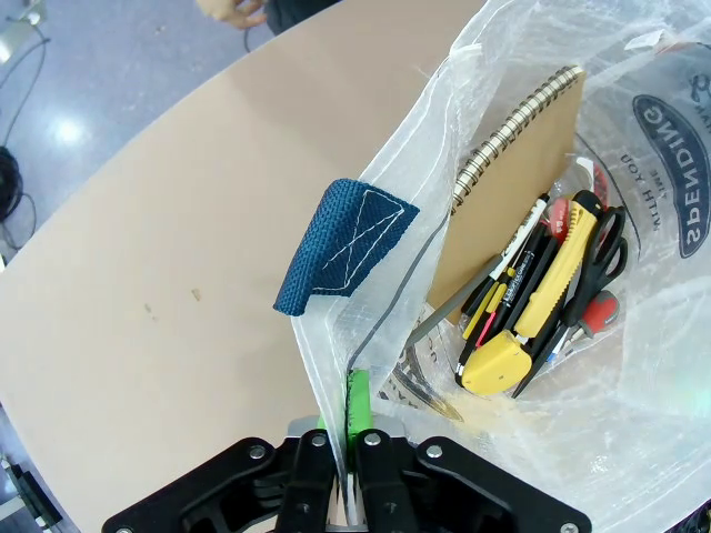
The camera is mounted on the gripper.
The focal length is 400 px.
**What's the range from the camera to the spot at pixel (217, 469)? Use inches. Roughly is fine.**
3

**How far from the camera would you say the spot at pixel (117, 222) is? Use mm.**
382

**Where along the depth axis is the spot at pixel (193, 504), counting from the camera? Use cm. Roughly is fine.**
7

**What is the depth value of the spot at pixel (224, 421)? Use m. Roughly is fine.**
0.37

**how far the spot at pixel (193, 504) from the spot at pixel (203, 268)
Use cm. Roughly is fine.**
33

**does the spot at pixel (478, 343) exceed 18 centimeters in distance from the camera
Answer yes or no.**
yes

